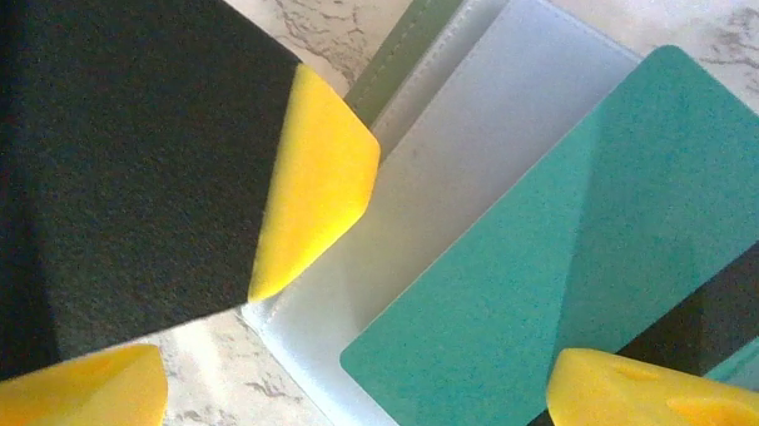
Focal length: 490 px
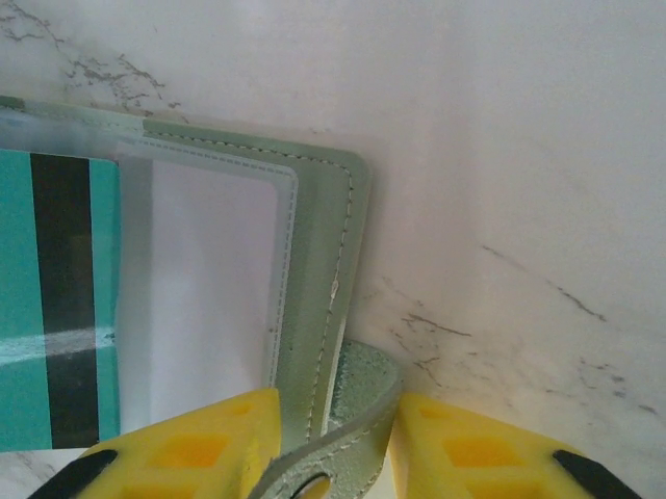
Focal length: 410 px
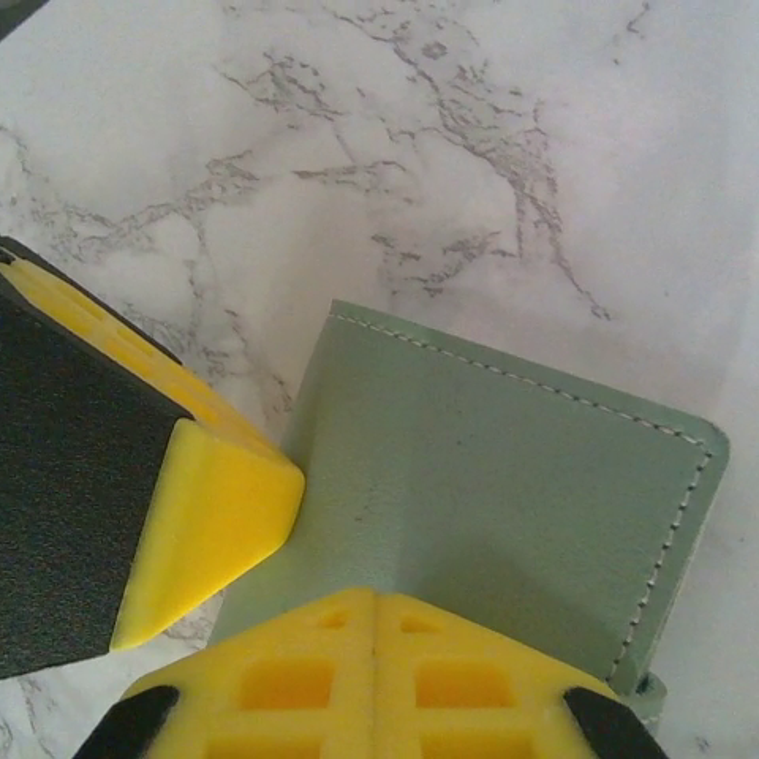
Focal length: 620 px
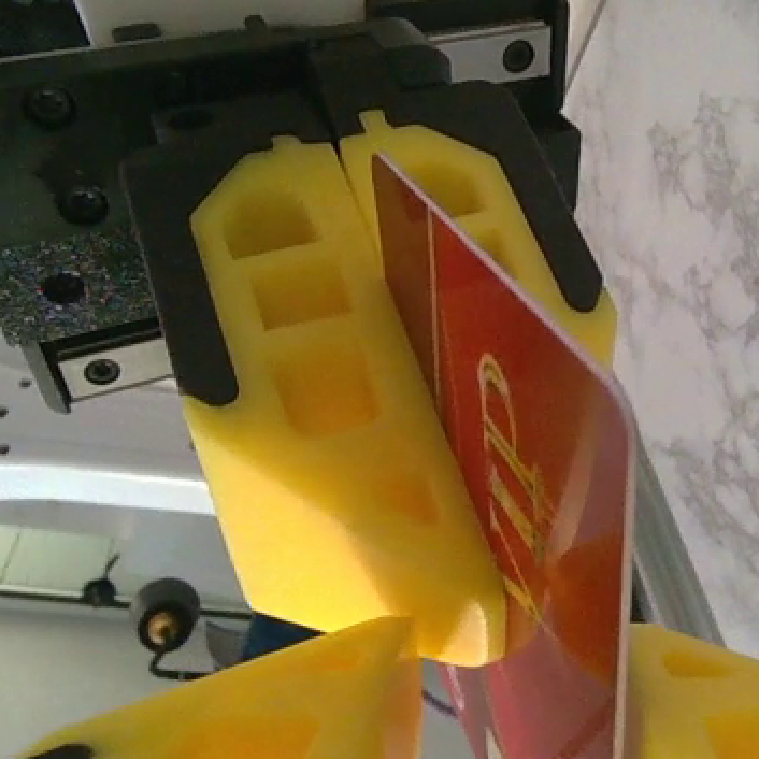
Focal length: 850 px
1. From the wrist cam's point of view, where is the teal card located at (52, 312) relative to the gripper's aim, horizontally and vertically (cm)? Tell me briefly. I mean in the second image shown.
7.8 centimetres to the left and 1.0 centimetres up.
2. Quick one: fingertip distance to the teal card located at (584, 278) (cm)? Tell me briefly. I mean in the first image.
4.5 centimetres in a straight line.
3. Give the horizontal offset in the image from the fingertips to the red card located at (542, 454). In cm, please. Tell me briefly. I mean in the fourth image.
About 0.2 centimetres to the right.
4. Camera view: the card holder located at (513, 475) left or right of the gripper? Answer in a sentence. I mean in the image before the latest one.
For the card holder located at (513, 475), it's right.
